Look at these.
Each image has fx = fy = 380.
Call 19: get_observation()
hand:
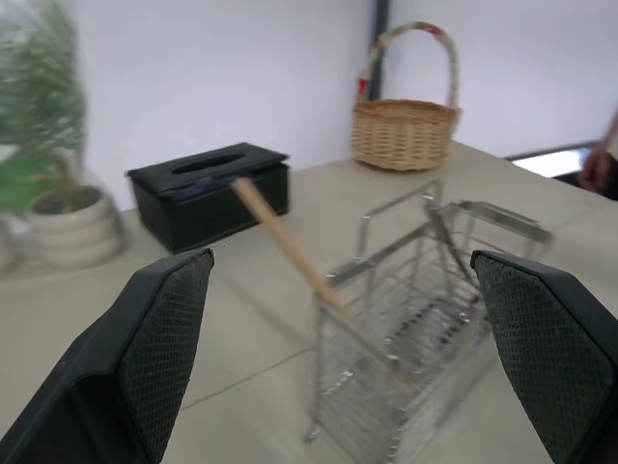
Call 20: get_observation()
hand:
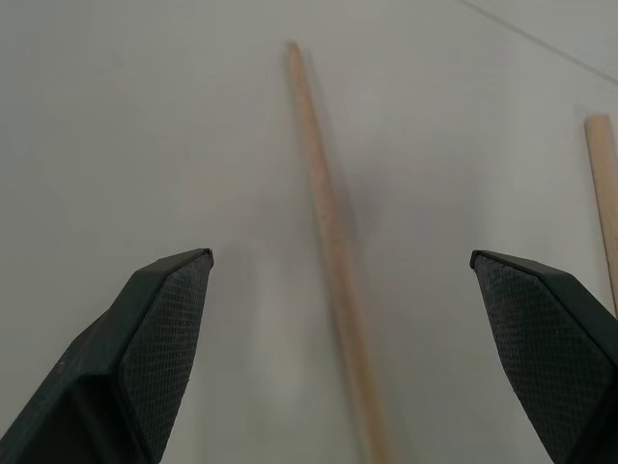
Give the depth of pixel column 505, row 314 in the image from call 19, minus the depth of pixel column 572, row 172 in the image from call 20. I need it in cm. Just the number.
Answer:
-6.2
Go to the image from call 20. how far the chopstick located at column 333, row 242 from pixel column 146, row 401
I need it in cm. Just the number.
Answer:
7.3
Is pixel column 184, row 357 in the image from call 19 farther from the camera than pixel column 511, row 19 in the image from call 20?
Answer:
no
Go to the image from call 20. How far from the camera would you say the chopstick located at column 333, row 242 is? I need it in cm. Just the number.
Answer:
12.2
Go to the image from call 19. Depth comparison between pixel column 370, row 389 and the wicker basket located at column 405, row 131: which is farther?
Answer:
wicker basket located at column 405, row 131
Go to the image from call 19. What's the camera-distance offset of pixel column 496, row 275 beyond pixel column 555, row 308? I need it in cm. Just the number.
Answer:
2.2
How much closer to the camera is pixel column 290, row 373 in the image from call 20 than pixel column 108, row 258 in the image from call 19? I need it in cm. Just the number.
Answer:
38.2
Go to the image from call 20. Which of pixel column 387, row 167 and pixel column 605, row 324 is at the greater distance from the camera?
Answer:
pixel column 387, row 167
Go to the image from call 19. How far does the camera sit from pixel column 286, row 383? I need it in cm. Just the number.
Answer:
33.7
